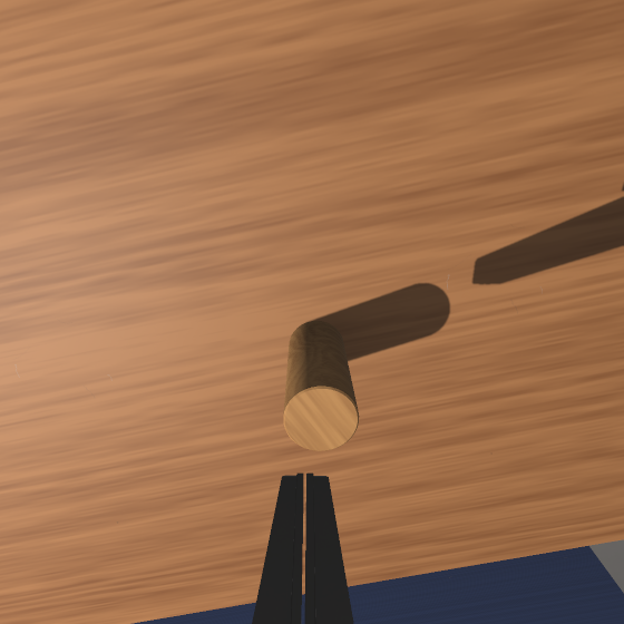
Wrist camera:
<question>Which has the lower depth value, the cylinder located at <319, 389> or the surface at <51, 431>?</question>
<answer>The cylinder located at <319, 389>.</answer>
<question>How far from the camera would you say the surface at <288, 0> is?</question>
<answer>6.8 inches.</answer>
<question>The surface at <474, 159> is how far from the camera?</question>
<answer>7.7 inches.</answer>
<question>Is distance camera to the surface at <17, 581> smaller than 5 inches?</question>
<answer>No.</answer>
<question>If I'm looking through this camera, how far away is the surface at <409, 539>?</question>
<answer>10.7 inches.</answer>
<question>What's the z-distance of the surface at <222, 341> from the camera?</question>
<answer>8.8 inches.</answer>
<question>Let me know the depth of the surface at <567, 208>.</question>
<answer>8.0 inches.</answer>
